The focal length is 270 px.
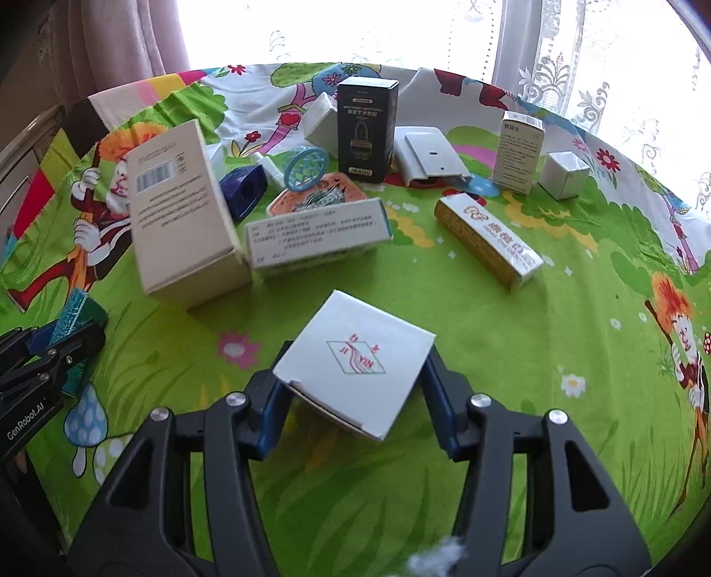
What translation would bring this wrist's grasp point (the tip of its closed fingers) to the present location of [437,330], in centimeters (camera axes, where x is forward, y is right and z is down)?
(0.6, 3.8, -0.9)

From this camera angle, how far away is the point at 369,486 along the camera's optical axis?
88 mm

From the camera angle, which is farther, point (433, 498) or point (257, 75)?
point (257, 75)

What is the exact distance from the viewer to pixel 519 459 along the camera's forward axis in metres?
0.09

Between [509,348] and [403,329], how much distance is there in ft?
0.25

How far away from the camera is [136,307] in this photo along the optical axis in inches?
5.44

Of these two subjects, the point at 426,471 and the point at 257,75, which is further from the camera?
the point at 257,75

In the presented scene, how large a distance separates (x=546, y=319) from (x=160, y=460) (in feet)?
0.62

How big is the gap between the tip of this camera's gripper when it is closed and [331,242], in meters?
0.06

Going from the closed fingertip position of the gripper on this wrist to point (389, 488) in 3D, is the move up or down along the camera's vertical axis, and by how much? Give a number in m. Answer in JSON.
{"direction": "down", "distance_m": 0.051}

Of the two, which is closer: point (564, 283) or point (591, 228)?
point (564, 283)

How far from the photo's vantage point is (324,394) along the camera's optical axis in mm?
74

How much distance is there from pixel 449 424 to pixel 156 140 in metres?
0.20

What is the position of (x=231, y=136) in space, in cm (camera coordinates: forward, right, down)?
(27.2, -15.5, -16.9)

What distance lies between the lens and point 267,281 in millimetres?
154

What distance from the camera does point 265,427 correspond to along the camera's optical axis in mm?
68

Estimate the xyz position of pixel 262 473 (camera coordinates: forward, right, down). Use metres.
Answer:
(0.089, -0.042, 0.084)

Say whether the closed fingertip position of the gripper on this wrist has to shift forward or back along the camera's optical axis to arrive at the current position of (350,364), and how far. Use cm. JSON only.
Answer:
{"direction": "back", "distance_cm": 4.9}

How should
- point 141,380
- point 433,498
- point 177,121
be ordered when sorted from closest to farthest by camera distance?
point 433,498, point 141,380, point 177,121

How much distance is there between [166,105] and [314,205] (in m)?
0.26

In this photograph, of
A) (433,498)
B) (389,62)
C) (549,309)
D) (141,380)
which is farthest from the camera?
(389,62)

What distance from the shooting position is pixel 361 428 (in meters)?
0.07

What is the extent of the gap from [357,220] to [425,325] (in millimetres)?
64

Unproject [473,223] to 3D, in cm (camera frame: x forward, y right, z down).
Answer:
(16.2, 7.2, -3.4)

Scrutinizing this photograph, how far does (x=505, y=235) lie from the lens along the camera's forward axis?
0.516 ft

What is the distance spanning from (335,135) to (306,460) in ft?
0.80

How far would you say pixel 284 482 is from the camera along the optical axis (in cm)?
8.8
